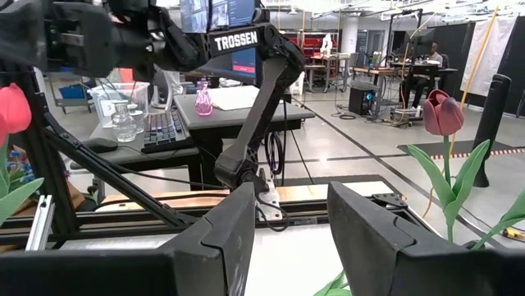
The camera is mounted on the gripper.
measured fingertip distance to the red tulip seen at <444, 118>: 0.227 m.
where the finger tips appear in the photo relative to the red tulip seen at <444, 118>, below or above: Below.
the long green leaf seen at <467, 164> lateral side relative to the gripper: Right.
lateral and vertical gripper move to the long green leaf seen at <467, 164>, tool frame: Right 0.206 m; down 0.059 m.
